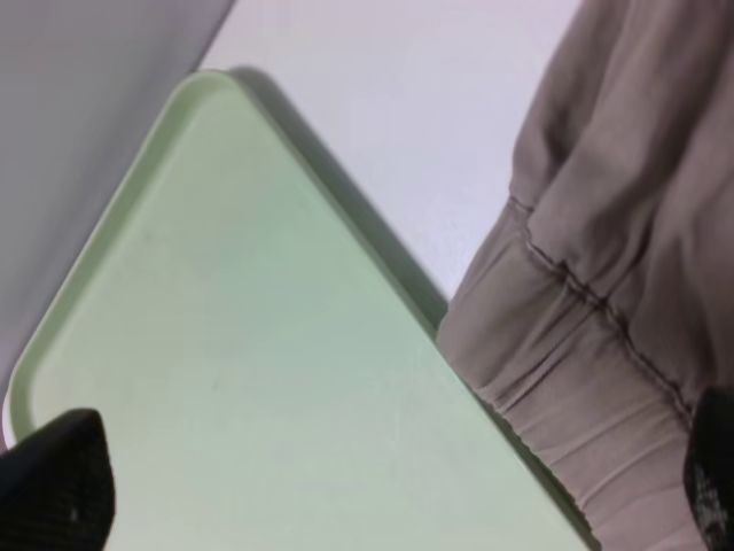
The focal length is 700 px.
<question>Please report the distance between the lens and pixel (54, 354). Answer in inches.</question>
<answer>15.9</answer>
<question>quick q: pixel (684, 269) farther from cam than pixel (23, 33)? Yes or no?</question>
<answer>no</answer>
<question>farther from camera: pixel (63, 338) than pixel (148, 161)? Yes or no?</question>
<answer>yes</answer>
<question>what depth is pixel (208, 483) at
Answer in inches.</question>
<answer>12.7</answer>
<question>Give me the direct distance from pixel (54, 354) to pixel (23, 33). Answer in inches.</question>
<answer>7.6</answer>
